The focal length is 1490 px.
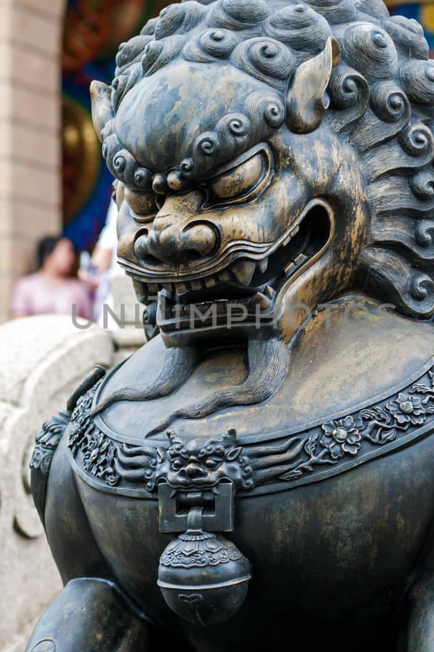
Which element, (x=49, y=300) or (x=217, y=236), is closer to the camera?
(x=217, y=236)

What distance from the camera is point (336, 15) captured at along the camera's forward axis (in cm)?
206

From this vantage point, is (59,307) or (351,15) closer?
(351,15)

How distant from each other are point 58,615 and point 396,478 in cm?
52

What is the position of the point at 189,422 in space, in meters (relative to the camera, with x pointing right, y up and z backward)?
(-0.03, -0.12, -1.90)

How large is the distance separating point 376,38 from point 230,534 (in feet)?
2.31

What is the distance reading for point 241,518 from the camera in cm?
184

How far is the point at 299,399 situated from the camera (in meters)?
1.89

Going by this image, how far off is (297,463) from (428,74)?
0.60 m

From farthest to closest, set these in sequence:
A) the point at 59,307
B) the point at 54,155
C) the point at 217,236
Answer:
the point at 54,155 > the point at 59,307 > the point at 217,236

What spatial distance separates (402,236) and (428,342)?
0.53ft

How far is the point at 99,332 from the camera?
411cm

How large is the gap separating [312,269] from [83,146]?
10033 millimetres

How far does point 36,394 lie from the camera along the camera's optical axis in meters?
3.86

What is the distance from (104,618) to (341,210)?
640 mm

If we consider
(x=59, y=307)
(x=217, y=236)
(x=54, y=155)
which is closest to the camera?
(x=217, y=236)

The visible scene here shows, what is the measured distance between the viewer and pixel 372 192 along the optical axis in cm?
203

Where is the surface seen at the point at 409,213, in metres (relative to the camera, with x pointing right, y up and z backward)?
(0.27, 0.16, -2.05)

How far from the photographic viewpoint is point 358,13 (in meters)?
2.08

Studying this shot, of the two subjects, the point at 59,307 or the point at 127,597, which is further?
the point at 59,307

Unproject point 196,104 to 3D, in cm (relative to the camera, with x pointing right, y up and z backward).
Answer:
(-3, 28, -190)

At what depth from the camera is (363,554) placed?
1851 mm

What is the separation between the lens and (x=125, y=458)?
192 centimetres
